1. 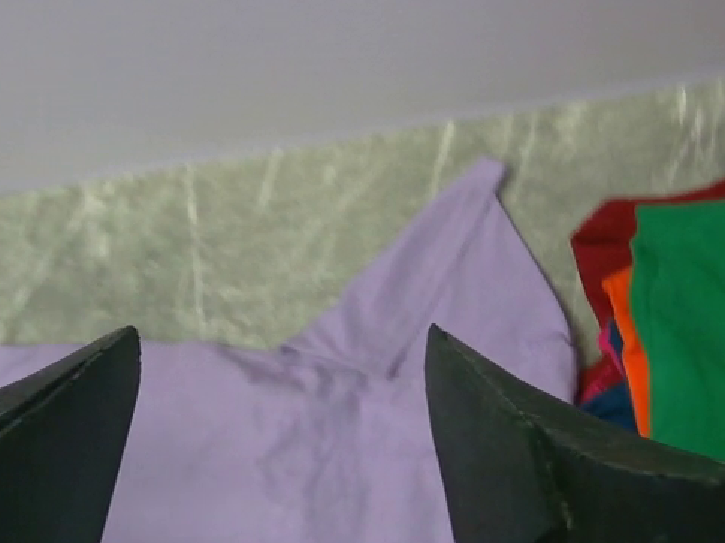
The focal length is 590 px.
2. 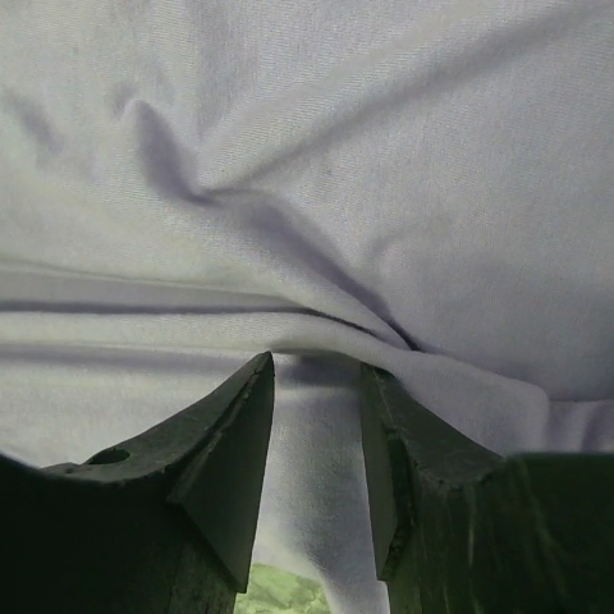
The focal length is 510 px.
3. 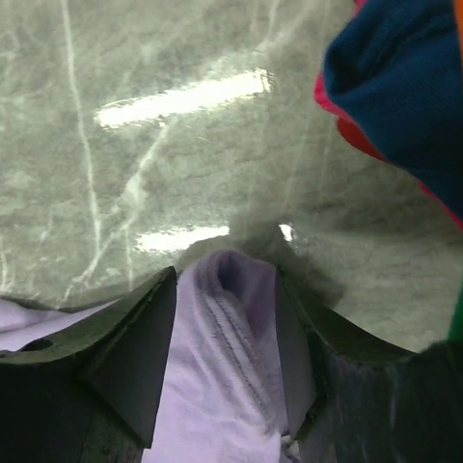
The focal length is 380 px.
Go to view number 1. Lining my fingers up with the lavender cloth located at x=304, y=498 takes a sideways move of 0.8 cm right.
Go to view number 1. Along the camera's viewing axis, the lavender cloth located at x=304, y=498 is 43.7 cm out.
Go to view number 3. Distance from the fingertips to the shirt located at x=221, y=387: 7.3 cm.
